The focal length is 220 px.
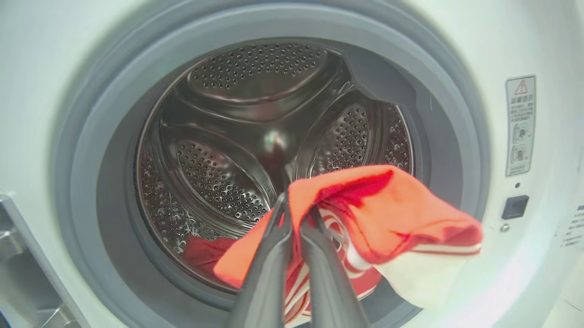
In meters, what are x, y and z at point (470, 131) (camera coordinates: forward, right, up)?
(0.143, 0.118, 0.028)

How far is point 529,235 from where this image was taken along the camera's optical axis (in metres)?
0.174

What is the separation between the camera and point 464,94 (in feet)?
0.452

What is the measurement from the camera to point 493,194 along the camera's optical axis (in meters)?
0.159

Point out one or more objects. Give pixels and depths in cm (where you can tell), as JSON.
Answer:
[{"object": "washing machine", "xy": [497, 41], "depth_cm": 13.0}, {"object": "warning label", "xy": [520, 125]}, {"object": "clothes", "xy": [392, 214]}, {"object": "steel drum", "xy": [255, 86]}]

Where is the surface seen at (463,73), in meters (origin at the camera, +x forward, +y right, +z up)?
(0.136, 0.108, 0.064)

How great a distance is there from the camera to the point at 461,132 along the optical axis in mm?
144

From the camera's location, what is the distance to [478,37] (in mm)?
129

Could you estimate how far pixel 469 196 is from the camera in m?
0.156

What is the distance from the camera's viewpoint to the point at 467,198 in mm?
157

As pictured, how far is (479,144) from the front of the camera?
148mm
